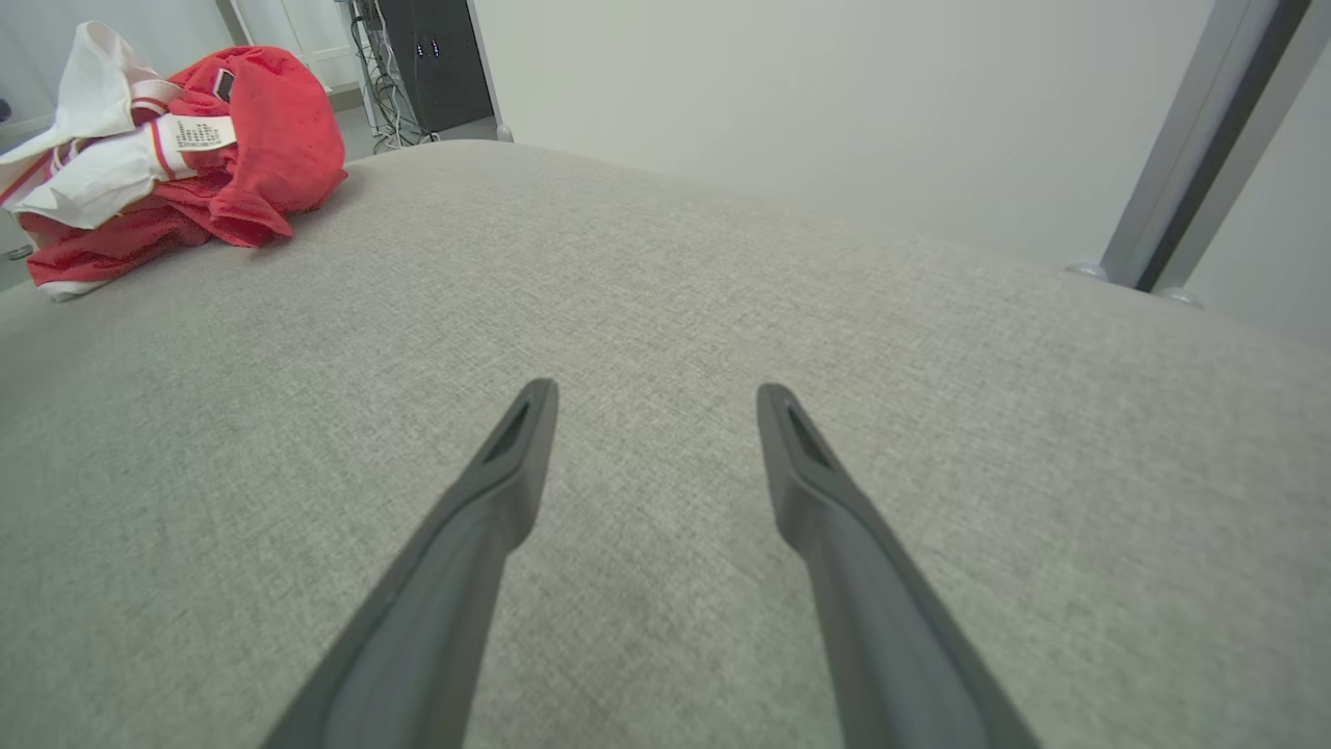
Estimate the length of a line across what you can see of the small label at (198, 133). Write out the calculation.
True size ≈ 3.2 cm
Edge pixels: (171, 133), (234, 133)
Size in pixels = 234 - 171 = 63 px
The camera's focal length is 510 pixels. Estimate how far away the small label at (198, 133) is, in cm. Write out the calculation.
Depth = focal length * true size / size in pixels = 510 * 3.2 / 63 = 25.9 cm
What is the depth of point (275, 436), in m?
0.16
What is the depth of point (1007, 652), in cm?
9.9
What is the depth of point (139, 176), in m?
0.27
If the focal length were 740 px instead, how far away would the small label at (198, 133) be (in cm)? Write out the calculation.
Depth = focal length * true size / size in pixels = 740 * 3.2 / 63 = 37.6 cm
